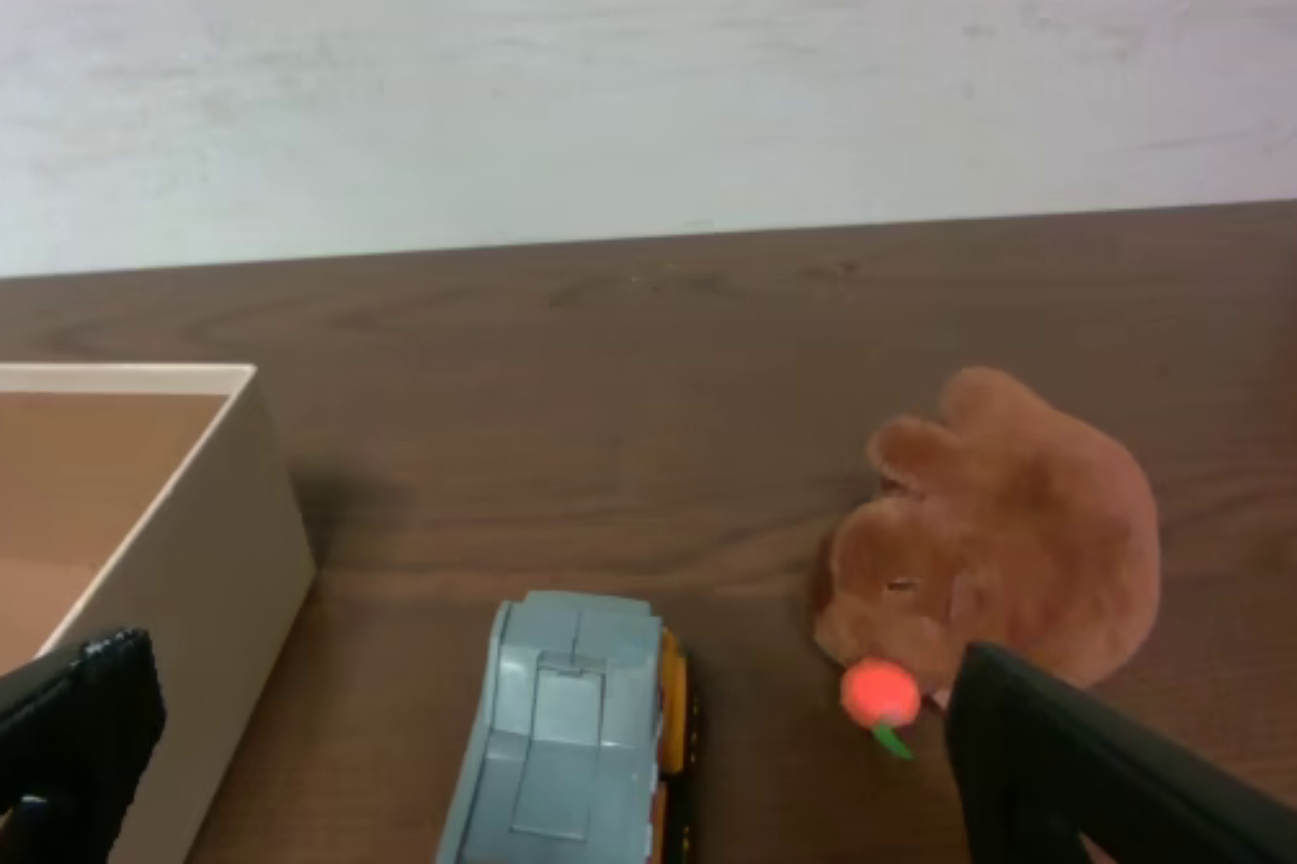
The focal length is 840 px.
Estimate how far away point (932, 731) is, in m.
0.269
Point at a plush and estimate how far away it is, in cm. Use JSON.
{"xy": [999, 550], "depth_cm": 24.6}
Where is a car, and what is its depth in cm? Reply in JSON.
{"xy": [576, 775], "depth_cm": 19.7}
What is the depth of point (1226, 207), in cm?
60.1
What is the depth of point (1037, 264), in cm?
54.5
